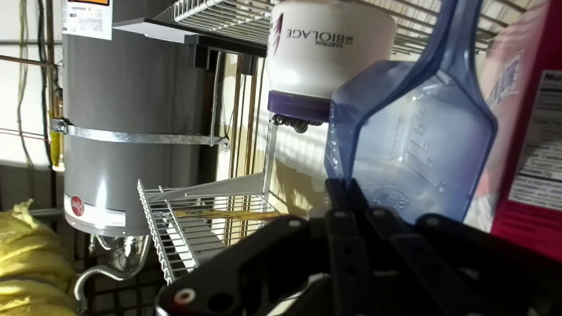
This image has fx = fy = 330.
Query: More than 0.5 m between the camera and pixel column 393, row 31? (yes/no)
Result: no
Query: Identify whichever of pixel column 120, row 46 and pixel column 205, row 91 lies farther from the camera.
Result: pixel column 205, row 91
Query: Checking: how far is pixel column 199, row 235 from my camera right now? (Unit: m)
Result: about 0.668 m
